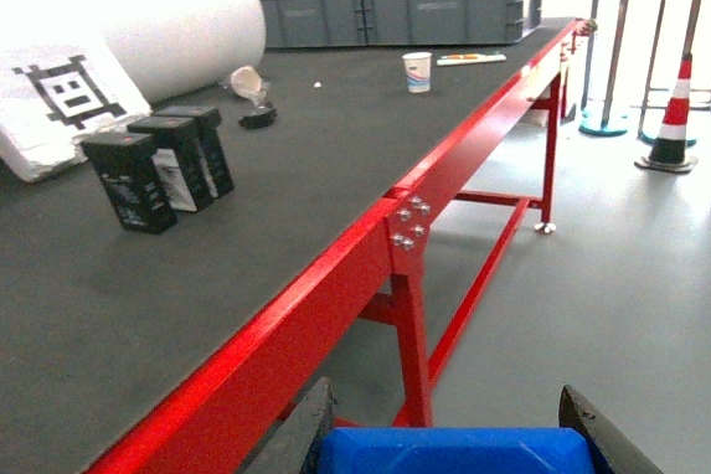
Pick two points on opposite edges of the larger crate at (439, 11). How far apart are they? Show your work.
Actual size ≈ 64.9 cm
Opposite edges: (365, 11), (539, 11)
Apparent size = 539 − 365 = 174 px
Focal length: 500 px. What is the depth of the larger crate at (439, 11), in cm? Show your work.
Distance = focal length × actual size / apparent size = 500 × 64.9 / 174 = 186.5 cm
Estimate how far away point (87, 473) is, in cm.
36.3
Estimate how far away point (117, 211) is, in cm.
69.4
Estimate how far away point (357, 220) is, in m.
0.677
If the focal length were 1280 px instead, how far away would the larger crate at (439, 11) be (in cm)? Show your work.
Distance = focal length × actual size / apparent size = 1280 × 64.9 / 174 = 477.4 cm
